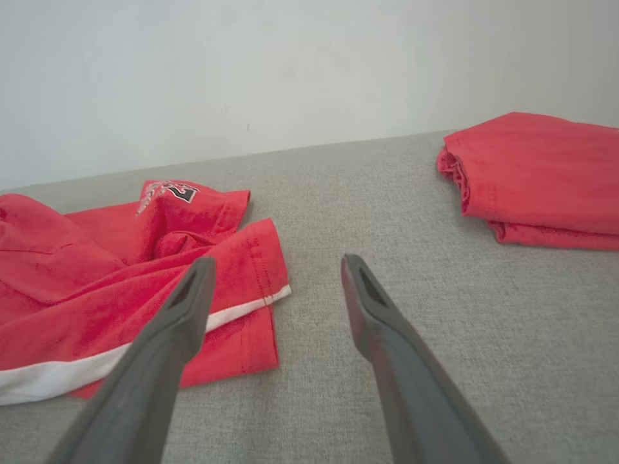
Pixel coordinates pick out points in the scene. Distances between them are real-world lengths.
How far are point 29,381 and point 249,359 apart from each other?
12.4 centimetres

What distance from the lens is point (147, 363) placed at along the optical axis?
66mm

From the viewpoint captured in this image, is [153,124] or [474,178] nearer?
[474,178]

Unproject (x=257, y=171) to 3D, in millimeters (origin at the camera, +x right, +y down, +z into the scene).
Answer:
(-62, -73, 383)

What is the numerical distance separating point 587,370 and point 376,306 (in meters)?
0.142

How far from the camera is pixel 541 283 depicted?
0.650ft

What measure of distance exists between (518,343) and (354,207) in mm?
157

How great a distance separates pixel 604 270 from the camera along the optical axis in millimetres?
202

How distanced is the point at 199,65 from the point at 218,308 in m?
0.514

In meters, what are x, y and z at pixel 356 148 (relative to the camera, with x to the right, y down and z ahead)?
(0.060, -0.105, 0.414)

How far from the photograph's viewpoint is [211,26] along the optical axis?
0.522 meters

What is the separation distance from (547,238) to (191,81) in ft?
1.871

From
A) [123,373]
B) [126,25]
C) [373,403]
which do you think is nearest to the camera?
[123,373]

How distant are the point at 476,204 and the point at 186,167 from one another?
0.362 metres

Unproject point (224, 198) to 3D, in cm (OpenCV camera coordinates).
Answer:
(-7.4, -2.9, 27.1)

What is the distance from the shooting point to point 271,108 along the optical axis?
587 millimetres

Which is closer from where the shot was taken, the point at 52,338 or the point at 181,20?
the point at 52,338

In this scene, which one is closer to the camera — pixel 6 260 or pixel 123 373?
pixel 123 373

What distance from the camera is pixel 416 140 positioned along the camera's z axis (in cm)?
41.9

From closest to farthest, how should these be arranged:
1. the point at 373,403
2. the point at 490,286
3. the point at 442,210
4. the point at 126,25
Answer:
the point at 373,403, the point at 490,286, the point at 442,210, the point at 126,25

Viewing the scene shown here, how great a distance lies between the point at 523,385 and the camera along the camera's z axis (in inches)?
5.92

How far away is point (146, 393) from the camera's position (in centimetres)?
6.0

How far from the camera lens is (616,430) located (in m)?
0.130
